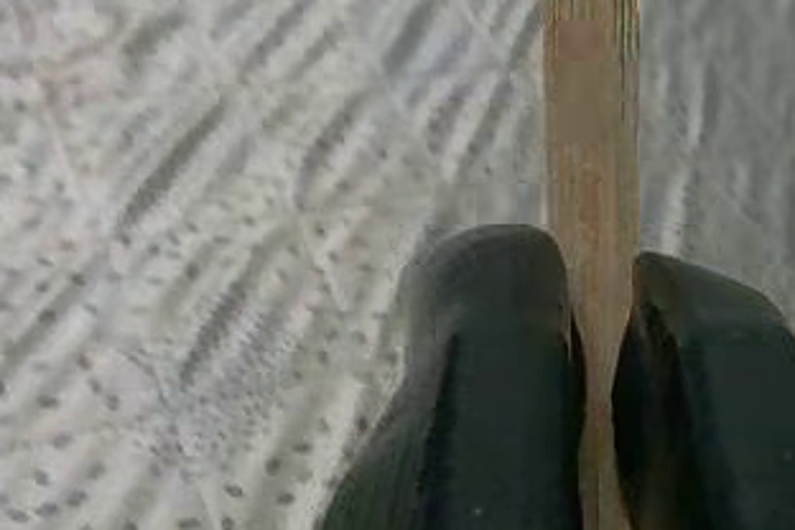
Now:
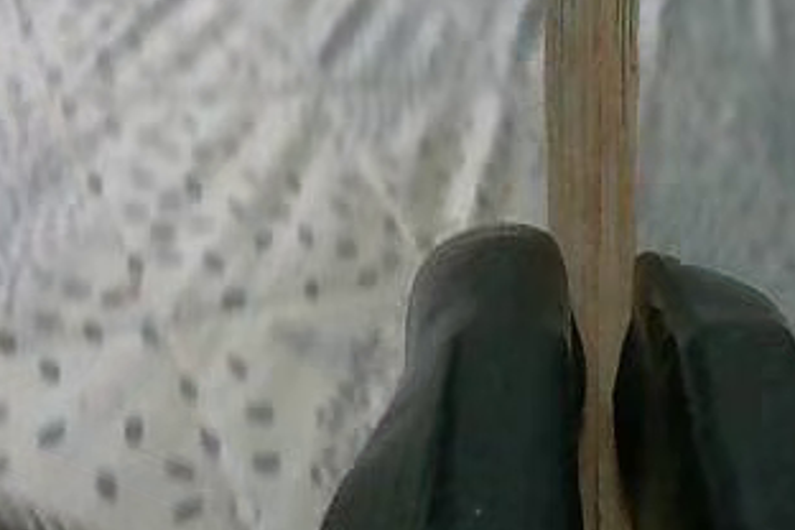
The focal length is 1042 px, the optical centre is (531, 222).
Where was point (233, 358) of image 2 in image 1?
out of view
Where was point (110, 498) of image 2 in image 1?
out of view
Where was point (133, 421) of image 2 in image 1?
out of view
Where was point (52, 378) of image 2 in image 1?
out of view
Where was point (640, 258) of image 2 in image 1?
on the gripper
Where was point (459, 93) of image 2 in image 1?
[321, 386]
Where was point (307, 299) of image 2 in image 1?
out of view
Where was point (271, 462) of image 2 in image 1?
out of view
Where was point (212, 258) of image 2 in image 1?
out of view
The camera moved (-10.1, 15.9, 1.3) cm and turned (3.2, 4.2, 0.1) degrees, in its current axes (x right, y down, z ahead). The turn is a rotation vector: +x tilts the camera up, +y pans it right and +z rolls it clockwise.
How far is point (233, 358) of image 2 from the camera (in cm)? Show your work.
Match in image 1: out of view, so can't triangulate
Estimated depth ≈ 31.5 cm
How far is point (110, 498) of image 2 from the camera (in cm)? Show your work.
Match in image 1: out of view, so can't triangulate
Estimated depth ≈ 27.1 cm
